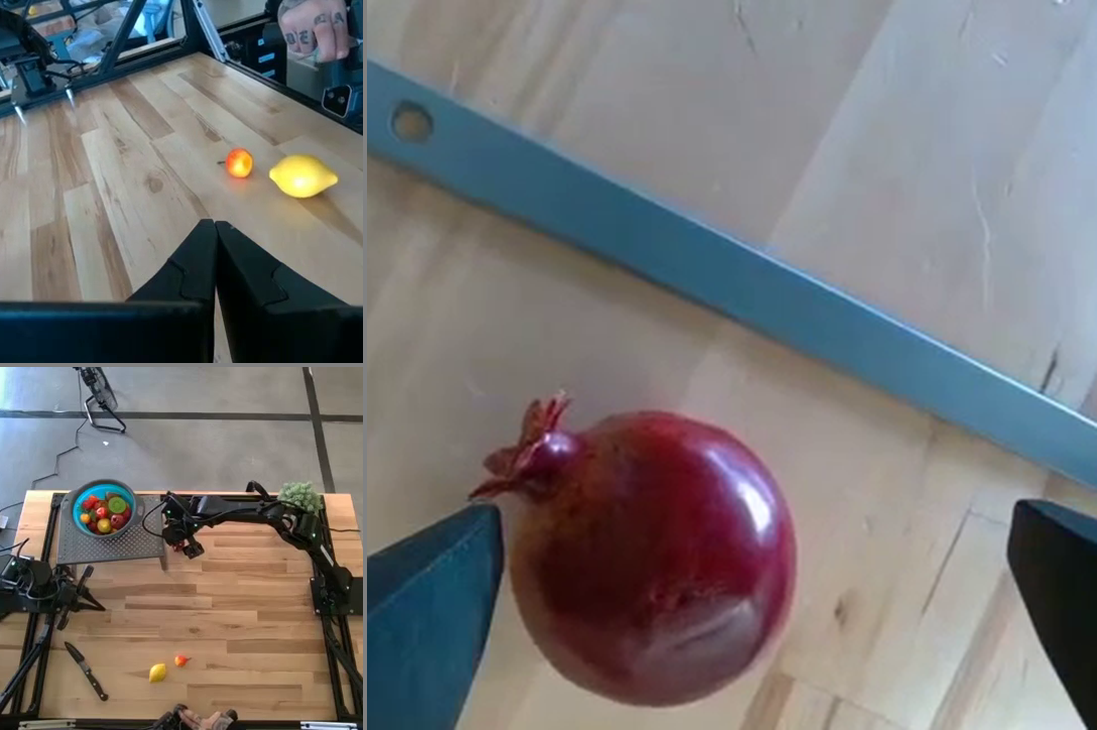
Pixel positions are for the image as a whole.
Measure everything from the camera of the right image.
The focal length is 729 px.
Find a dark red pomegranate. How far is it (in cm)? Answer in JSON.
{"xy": [652, 558], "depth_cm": 10.3}
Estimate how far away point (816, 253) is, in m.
0.152
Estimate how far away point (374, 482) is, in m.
0.129
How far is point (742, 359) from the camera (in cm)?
14.8
